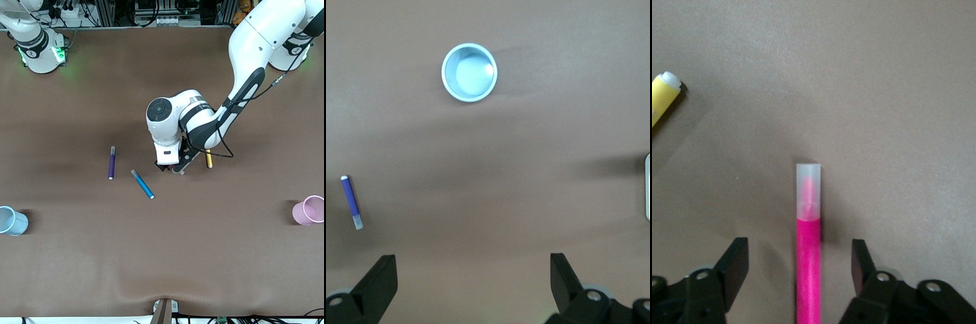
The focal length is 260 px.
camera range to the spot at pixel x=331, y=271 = 68 centimeters.
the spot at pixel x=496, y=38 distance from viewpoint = 49 centimeters.
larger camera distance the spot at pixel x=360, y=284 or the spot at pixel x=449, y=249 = The spot at pixel x=449, y=249.
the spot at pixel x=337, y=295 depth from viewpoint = 11 centimeters.
